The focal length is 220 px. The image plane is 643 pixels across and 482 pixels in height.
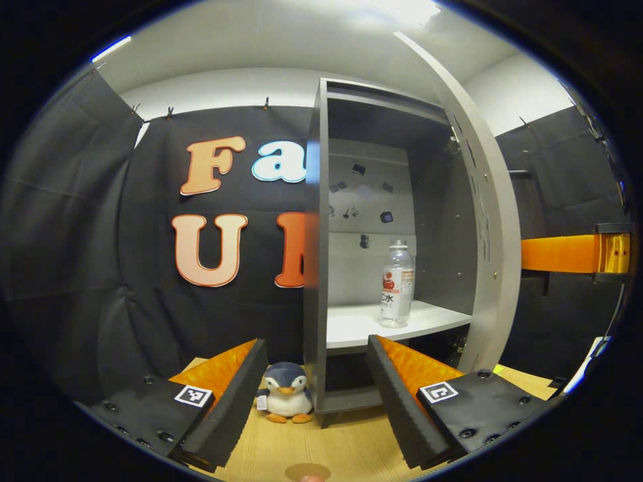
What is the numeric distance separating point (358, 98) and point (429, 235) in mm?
484

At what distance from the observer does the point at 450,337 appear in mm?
423

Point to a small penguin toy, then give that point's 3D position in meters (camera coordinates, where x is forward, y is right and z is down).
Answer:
[286, 400], at (0.356, -0.074, 0.414)

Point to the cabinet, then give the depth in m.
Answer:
[321,268], 0.319 m

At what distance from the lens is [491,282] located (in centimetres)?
33.1

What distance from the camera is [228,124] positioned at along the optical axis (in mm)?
829

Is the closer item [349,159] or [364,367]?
[364,367]

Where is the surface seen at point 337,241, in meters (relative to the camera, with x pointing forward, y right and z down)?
(0.624, 0.048, 0.001)

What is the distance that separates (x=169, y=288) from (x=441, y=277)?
966 millimetres

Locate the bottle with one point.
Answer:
(396, 284)

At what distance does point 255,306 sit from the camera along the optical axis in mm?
730

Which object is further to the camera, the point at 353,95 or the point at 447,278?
the point at 447,278

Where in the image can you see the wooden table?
[328,448]

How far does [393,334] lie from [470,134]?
21.15 inches

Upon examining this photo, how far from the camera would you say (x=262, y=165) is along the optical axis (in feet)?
2.681

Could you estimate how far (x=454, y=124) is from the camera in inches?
16.30

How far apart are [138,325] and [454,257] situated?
1.188m

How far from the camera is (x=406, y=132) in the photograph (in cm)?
56.1

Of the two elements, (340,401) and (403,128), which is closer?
(340,401)

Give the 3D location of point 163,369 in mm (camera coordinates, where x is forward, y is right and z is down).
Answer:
(619, -733, 686)

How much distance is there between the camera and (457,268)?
0.462m

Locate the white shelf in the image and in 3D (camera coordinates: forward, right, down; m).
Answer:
(354, 325), at (0.417, 0.072, 0.201)
